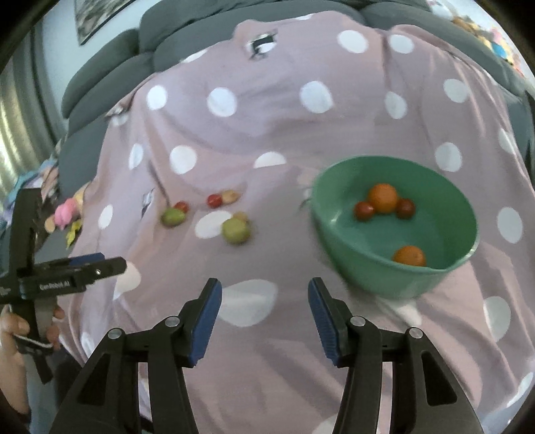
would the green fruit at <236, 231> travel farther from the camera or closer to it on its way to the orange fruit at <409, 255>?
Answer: closer
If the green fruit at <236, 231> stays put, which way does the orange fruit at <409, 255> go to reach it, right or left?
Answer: left
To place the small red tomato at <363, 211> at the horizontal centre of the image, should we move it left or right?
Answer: left
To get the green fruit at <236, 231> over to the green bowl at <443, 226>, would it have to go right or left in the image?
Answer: right
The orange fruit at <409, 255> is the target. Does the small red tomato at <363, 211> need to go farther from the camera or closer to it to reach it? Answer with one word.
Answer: closer
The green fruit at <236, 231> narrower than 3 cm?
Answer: no
